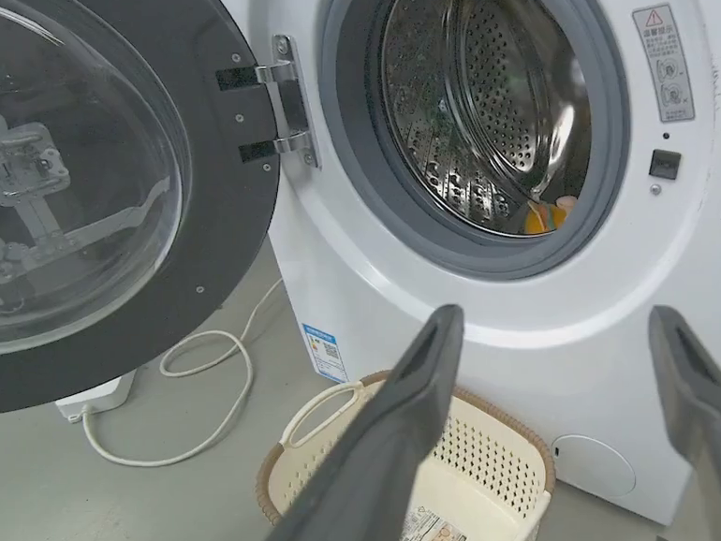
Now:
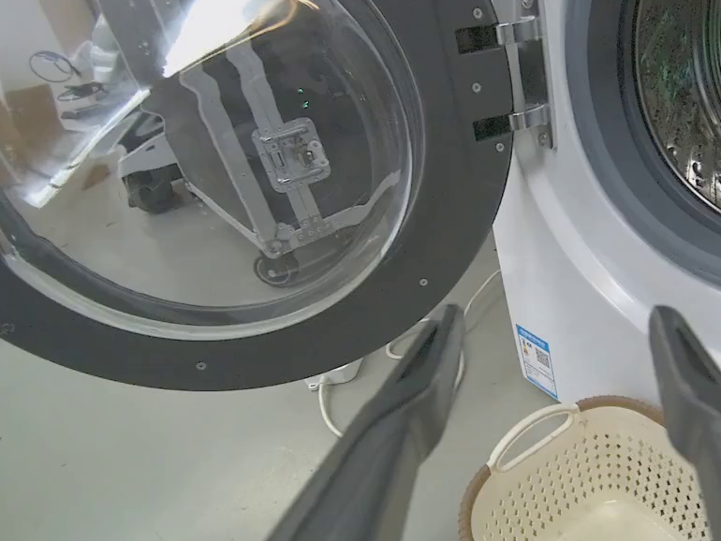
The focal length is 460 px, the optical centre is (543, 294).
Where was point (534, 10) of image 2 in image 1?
[289, 56]
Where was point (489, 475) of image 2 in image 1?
[282, 451]
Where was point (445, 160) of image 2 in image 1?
[213, 179]
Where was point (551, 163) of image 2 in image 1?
[318, 179]
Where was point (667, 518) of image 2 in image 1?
[446, 460]
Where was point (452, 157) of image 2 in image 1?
[221, 176]
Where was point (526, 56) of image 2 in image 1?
[286, 92]
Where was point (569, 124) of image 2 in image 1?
[329, 147]
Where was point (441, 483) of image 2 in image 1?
[239, 482]
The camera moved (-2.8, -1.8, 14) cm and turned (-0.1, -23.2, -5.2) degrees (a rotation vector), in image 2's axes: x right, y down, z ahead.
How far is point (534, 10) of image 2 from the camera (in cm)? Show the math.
Match in image 1: (289, 56)
Lens distortion: small
Without the rotation = (289, 56) rotated by (0.1, 23.2, 5.2) degrees = (516, 70)
Shift in y = 70 - 10 = 60 px
Pixels from centre = 70 - 294 = -224 px
Depth = (focal length · move down - pixels from centre · move ahead) / shift = (460 · (-1.8) - (-224) · 14) / 60 = (-828 - (-3136)) / 60 = 2308 / 60 = 38.5 cm
